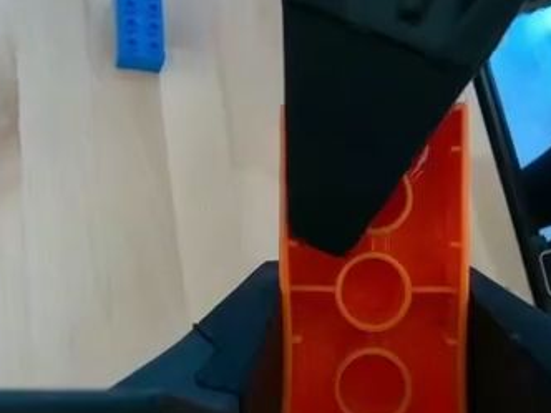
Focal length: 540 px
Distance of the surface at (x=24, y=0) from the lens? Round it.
About 0.39 metres
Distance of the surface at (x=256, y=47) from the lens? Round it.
About 0.46 metres
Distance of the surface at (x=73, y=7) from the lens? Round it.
About 0.40 metres
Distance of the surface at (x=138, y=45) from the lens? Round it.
About 0.39 metres
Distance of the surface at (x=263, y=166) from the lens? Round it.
About 0.42 metres
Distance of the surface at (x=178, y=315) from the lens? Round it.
About 0.36 metres
